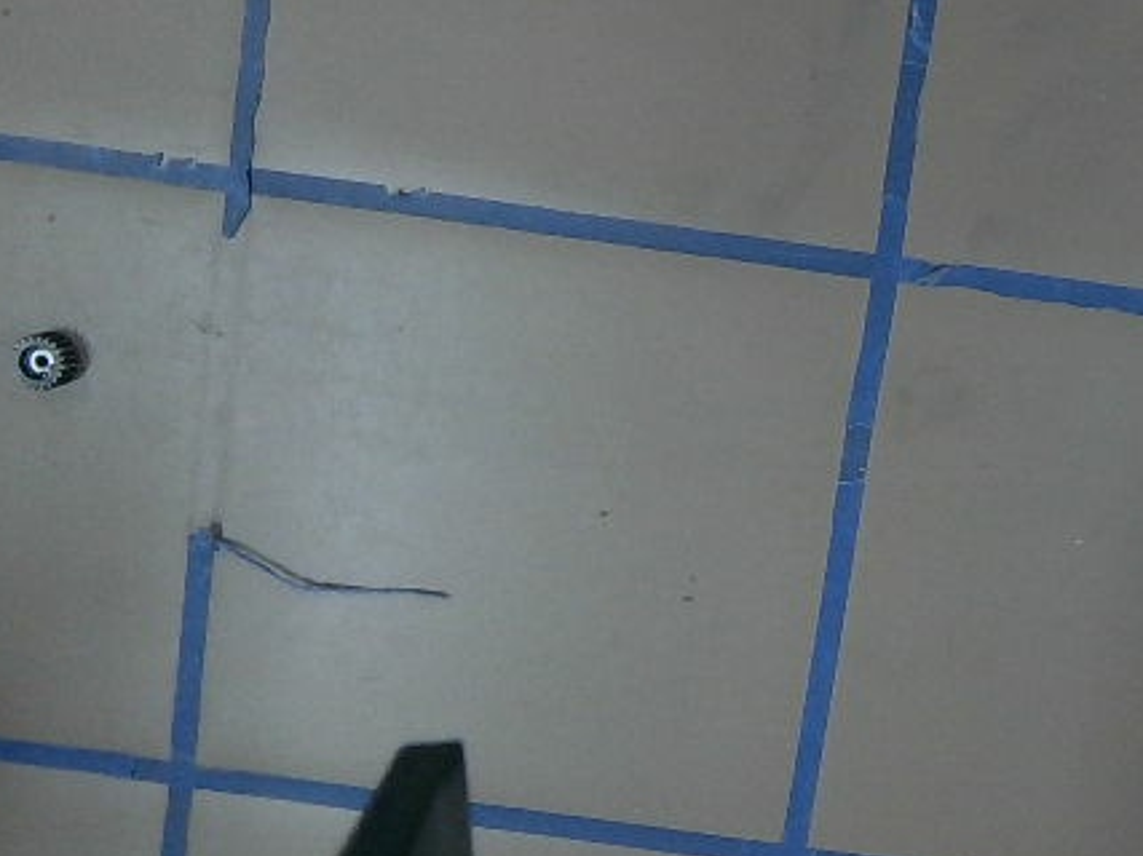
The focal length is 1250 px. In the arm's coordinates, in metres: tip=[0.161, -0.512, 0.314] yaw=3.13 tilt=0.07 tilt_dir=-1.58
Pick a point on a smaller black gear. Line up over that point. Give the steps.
Smaller black gear: at (49, 357)
Going straight down, the gripper lands at: (781, 428)
Error right in the image ≈ -0.276 m
Error up in the image ≈ 0.035 m
Image right, in the arm's axes = (cos(yaw), sin(yaw)) = (cos(3.13), sin(3.13)) = (-1.000, 0.012)
Image up, in the arm's axes = (-sin(yaw), cos(yaw)) = (-0.012, -1.000)
Move = error right * image right + error up * image up = -0.276 * (-1.000, 0.012) + 0.035 * (-0.012, -1.000) = (0.276, -0.038) m
Goal = tip + move = (0.161, -0.512) + (0.276, -0.038) = (0.437, -0.550) m
Length of the move = sqrt(0.276^2 + (-0.038)^2) = 0.279 m
Already lined up (within 0.02 m)? 0.279 >= 0.02, so no
